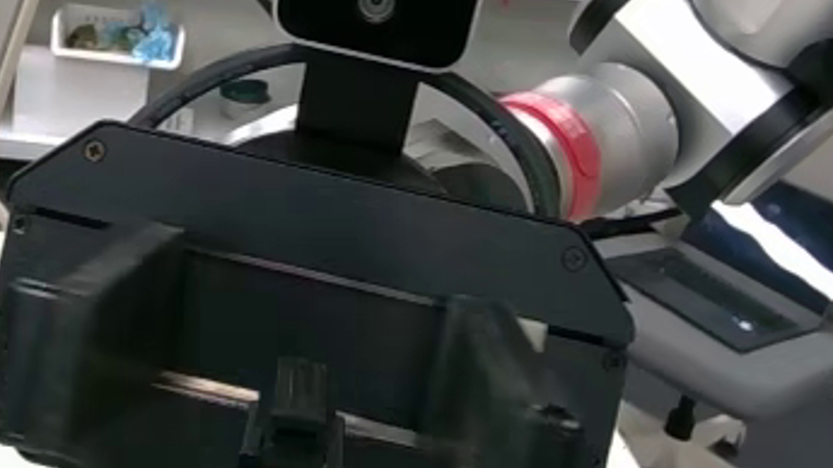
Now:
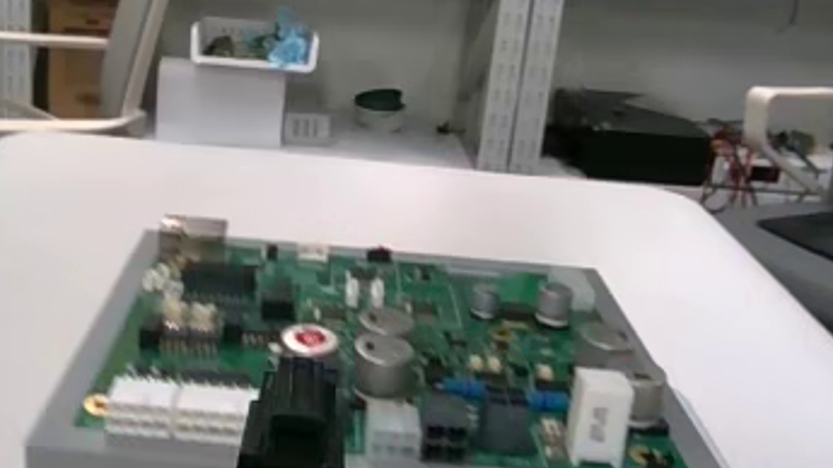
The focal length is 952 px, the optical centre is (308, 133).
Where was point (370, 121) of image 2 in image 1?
[236, 116]
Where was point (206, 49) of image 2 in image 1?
[67, 39]
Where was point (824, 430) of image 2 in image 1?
out of view
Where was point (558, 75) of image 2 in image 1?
hidden
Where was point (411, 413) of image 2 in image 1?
out of view
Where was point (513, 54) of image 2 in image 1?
hidden
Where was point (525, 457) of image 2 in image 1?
out of view
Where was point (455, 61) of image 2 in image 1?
hidden
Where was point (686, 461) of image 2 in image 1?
out of view
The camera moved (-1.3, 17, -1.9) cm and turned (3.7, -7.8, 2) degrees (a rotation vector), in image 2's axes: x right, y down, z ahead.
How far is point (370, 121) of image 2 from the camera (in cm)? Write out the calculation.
Same point in image 1: (236, 116)
Lens distortion: small
Corrected for the turn = (236, 116) rotated by (-3.7, 7.8, -2) degrees = (366, 178)
Parallax in y = 178 - 121 = 57 px
Pixels from centre = 178 - 133 = 45 px
Depth = (focal length * move down - pixels from centre * move ahead) / parallax = (952 * 17 - 45 * (-1.9)) / 57 = (16184 - (-85.5)) / 57 = 16269.5 / 57 = 285.4 cm
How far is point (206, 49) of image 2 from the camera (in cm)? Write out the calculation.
Same point in image 1: (67, 39)
Lens distortion: small
Corrected for the turn = (67, 39) rotated by (-3.7, 7.8, -2) degrees = (200, 108)
Parallax in y = 108 - 49 = 59 px
Pixels from centre = 108 - 133 = -25 px
Depth = (focal length * move down - pixels from centre * move ahead) / parallax = (952 * 17 - (-25) * (-1.9)) / 59 = (16184 - 47.5) / 59 = 16136.5 / 59 = 273.5 cm
